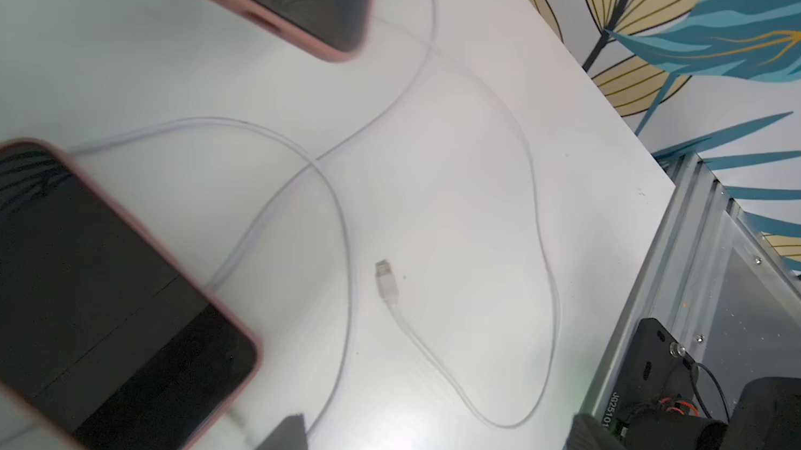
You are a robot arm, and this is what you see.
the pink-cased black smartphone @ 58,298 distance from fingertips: 0.180 meters
